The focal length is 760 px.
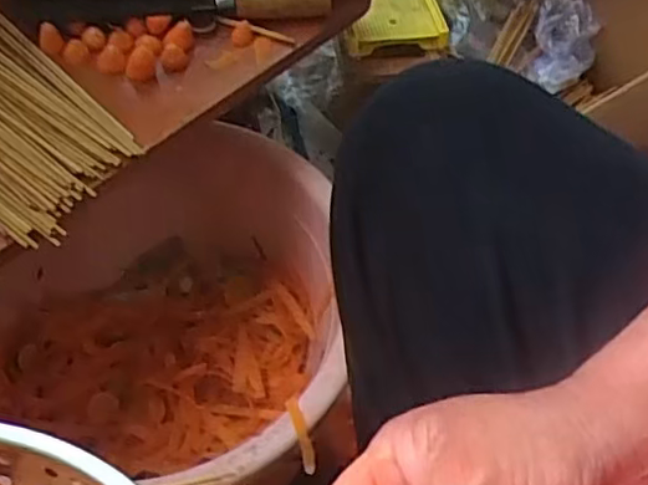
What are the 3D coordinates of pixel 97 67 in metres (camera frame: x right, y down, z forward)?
(-0.187, -0.144, 0.626)

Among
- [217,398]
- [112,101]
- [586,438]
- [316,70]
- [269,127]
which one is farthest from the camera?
[269,127]

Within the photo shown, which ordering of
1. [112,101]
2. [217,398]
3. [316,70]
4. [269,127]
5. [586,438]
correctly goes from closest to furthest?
[586,438] < [112,101] < [217,398] < [316,70] < [269,127]

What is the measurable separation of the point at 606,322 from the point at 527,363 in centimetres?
3.9

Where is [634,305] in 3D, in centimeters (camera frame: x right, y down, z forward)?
(13.7, 2.8, 34.0)

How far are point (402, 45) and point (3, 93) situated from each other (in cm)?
36.8

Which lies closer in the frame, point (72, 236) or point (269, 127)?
point (72, 236)

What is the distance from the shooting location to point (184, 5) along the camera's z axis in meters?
0.643

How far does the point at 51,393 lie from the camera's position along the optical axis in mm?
713

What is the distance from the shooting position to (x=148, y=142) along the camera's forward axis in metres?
0.592

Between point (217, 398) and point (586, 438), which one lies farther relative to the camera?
point (217, 398)

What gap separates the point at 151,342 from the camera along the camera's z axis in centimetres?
76.7

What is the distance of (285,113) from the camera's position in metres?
0.950

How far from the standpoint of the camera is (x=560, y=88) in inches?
38.30

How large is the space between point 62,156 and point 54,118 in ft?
0.133

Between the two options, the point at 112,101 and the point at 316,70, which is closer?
the point at 112,101

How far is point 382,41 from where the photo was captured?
733 millimetres

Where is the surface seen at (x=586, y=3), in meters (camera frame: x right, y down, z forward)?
(0.325, -0.296, 0.949)

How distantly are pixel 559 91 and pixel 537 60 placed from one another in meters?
0.048

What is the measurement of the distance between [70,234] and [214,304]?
169mm

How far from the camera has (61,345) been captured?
0.744m

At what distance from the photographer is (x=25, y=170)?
0.554m
